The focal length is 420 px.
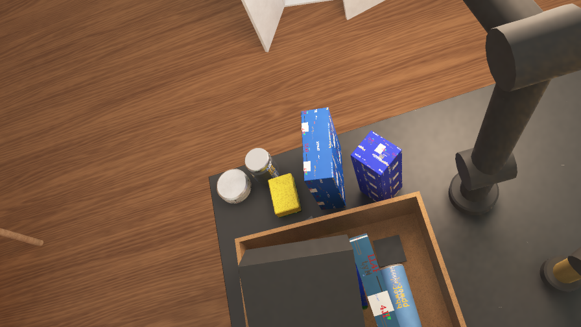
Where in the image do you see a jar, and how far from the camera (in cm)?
(261, 165), 98.2 cm

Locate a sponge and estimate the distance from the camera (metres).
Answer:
(284, 195), 1.001 metres

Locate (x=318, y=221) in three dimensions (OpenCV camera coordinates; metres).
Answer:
(0.058, 0.121, 0.868)

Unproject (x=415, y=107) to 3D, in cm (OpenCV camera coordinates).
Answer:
(51.4, -23.1, 171.4)

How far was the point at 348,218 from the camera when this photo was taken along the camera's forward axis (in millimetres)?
891

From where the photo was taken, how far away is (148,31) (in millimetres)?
2279

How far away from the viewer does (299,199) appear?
1.025 meters

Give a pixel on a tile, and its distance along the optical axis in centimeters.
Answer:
[389,251], 91.8 centimeters

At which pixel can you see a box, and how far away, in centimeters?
(378, 167), 78.6 centimeters

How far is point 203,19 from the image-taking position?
7.263 ft

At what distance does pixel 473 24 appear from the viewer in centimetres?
180.0

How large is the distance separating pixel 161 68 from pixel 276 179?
1396 millimetres

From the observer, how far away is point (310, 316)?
2.279 feet

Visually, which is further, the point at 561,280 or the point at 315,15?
the point at 315,15

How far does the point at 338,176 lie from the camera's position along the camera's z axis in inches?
35.93

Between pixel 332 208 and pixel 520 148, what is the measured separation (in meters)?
0.447

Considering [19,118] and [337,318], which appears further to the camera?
[19,118]

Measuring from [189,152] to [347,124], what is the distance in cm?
72.7

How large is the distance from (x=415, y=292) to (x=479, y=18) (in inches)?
22.74

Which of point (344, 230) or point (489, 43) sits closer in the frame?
point (489, 43)

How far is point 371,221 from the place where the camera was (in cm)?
94.1
